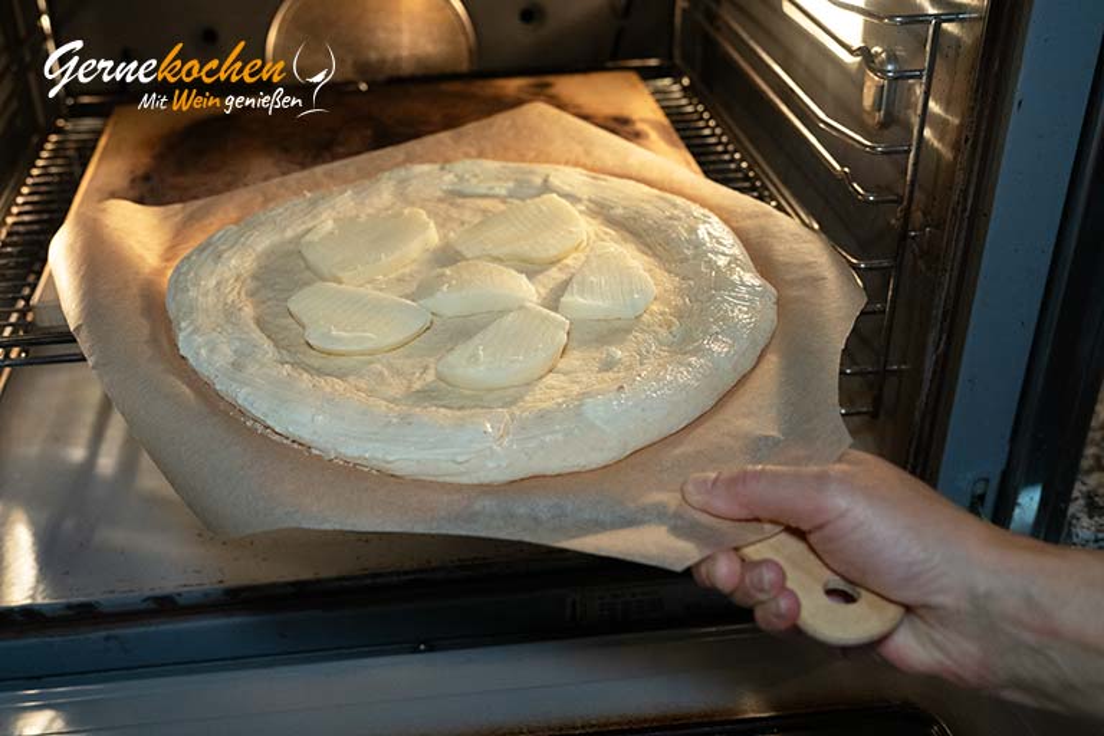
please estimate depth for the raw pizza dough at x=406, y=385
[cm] 75.8
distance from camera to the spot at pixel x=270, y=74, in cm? 110.5
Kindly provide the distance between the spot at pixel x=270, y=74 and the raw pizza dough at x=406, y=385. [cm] 42.6
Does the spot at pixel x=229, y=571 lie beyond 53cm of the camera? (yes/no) Yes
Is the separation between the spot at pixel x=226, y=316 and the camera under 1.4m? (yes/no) Yes
